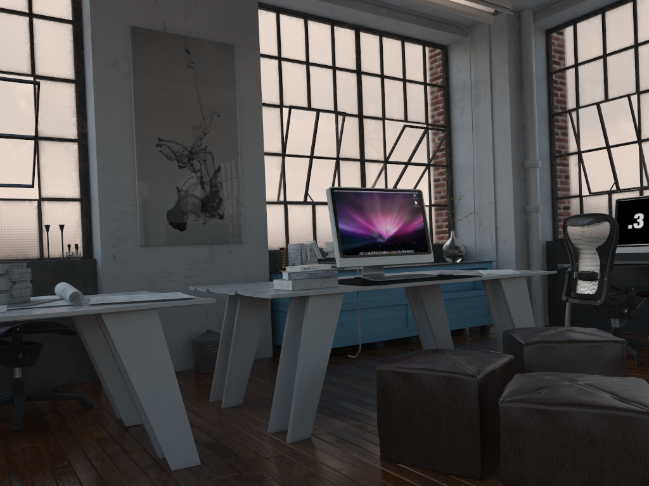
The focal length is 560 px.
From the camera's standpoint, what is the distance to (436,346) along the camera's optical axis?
4198mm

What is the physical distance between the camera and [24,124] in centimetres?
402

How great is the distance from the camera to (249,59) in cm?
472

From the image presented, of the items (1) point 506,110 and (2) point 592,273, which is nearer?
(2) point 592,273

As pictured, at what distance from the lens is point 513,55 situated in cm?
576

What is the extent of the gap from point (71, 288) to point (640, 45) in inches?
211

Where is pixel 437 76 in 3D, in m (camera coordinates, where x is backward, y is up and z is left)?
(-6.35, 2.06, -1.28)

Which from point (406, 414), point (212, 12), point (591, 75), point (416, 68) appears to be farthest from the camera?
point (416, 68)

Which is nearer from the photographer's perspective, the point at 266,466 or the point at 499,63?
the point at 266,466

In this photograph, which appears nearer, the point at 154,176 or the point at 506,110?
the point at 154,176

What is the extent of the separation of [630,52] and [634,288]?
265 centimetres

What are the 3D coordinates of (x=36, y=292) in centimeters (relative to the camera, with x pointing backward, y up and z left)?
(-397, -24, 204)

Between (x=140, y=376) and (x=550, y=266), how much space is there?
16.0 feet

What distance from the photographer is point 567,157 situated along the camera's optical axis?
5.93m

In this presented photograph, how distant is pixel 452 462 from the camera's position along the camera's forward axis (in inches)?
84.4

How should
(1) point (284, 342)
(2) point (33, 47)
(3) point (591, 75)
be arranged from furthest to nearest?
1. (3) point (591, 75)
2. (2) point (33, 47)
3. (1) point (284, 342)

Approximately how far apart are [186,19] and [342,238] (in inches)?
96.4

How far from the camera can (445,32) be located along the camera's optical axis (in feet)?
19.7

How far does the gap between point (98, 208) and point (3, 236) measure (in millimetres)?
688

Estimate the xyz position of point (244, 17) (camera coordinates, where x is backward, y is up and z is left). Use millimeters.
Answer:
(-4700, 2021, 671)

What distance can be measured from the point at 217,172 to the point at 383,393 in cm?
278

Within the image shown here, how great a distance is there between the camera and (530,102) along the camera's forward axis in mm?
5722

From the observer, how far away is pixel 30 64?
13.5ft
